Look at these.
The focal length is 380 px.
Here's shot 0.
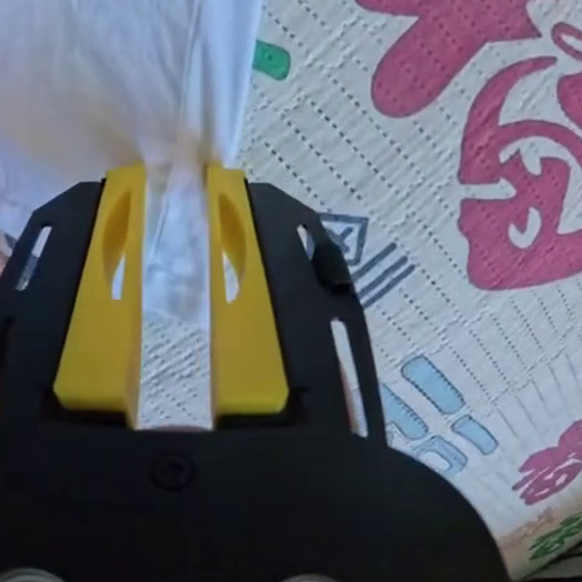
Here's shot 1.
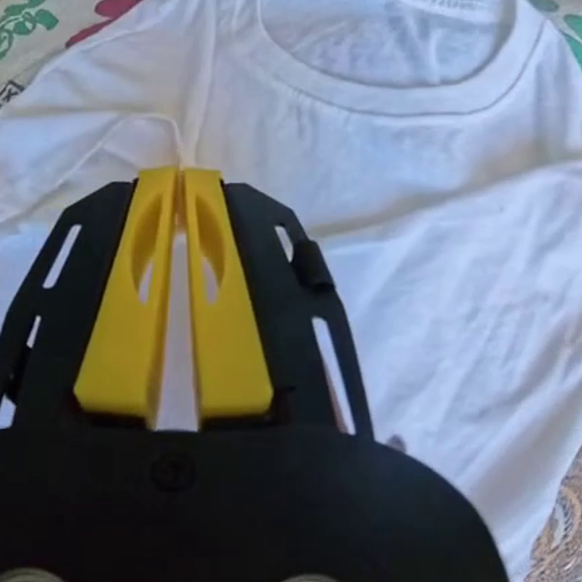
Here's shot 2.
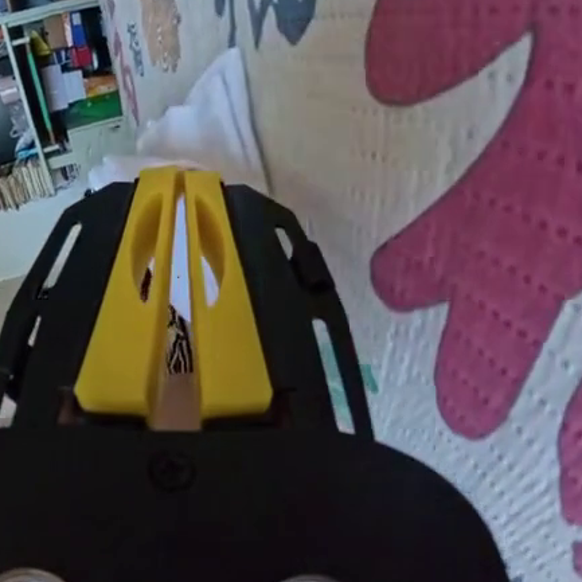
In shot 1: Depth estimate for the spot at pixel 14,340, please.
The depth is 6.1 centimeters.

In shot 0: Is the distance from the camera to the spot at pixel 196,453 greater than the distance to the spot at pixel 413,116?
no

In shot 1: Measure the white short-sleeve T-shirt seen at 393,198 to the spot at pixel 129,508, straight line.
Around 14.5 centimeters.

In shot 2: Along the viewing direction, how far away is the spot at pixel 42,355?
The camera is 6.1 centimeters from the spot at pixel 42,355.

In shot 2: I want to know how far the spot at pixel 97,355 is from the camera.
6.5 centimeters from the camera.

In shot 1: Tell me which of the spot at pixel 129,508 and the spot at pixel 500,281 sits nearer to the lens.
The spot at pixel 129,508 is closer.

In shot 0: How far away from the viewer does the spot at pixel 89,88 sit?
The spot at pixel 89,88 sits about 12.5 centimeters away.

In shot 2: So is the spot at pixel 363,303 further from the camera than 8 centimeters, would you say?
yes

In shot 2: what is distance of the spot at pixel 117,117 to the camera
Its depth is about 179.8 centimeters.

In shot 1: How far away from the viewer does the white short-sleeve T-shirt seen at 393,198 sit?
I'd estimate 15.8 centimeters.

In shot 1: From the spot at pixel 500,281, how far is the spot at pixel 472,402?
approx 4.8 centimeters

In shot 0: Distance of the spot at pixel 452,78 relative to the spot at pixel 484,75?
My estimate is 1.6 centimeters.

